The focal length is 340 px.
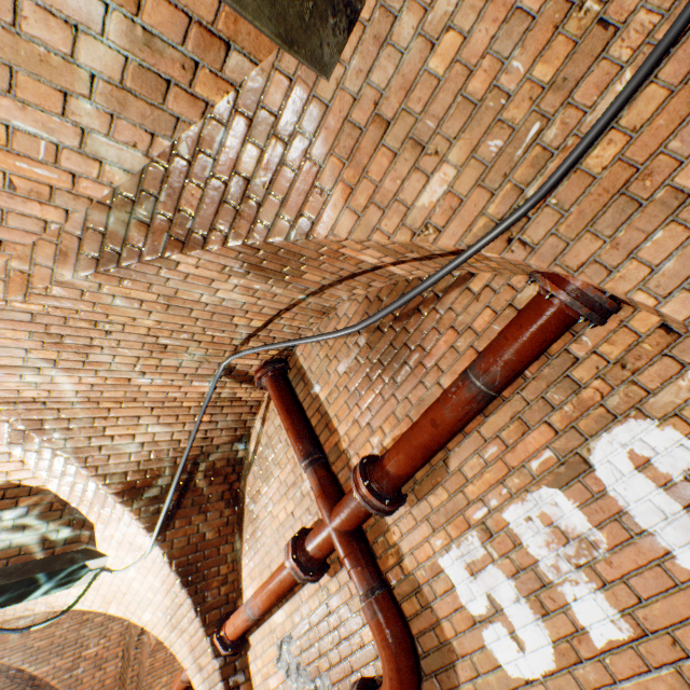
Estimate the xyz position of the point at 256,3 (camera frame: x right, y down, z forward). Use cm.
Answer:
(-32, -122, 124)

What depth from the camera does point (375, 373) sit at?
2.55 m

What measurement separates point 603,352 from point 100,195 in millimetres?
2512

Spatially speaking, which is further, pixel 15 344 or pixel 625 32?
pixel 15 344

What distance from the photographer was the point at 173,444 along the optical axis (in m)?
3.25

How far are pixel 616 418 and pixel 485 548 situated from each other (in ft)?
3.10

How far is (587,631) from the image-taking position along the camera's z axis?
150 cm

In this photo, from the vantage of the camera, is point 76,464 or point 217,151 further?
point 76,464

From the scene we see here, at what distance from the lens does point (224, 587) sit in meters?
3.58

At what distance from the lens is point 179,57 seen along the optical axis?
1388mm

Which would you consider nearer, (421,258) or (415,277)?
(421,258)

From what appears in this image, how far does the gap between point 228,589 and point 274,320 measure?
2907mm

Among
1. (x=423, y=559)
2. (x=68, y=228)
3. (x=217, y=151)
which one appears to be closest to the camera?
(x=217, y=151)

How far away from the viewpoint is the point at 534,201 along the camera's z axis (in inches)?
54.2

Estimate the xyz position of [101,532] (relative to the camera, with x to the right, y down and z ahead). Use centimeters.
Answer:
(-231, 178, 328)

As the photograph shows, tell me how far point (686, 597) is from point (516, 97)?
2.03 m

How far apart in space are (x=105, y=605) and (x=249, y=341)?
3.70 metres

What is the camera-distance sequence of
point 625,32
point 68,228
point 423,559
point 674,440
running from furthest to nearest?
point 423,559, point 68,228, point 674,440, point 625,32

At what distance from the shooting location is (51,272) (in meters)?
1.89

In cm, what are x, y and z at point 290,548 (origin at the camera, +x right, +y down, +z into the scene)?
(-42, 156, 266)

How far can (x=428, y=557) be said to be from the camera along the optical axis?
6.84 ft

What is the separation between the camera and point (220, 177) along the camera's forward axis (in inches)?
67.7

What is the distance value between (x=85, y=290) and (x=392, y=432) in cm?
211
